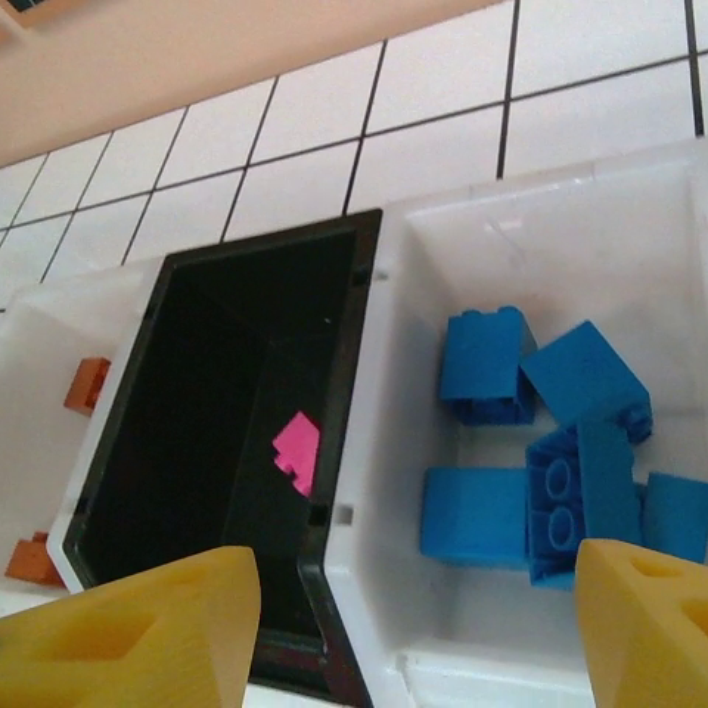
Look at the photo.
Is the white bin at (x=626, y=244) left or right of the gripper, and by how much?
right by 0.08 m

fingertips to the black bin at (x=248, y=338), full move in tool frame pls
left by 0.09 m, down by 0.06 m, forward by 0.22 m

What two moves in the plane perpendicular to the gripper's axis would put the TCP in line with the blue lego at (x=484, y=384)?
right by 0.03 m, down by 0.04 m

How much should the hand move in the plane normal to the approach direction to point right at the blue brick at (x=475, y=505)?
right by 0.02 m, down by 0.07 m

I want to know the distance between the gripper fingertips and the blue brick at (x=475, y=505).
0.12 m

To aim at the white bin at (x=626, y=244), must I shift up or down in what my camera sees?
up

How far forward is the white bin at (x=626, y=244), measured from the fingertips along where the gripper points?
0.14 m

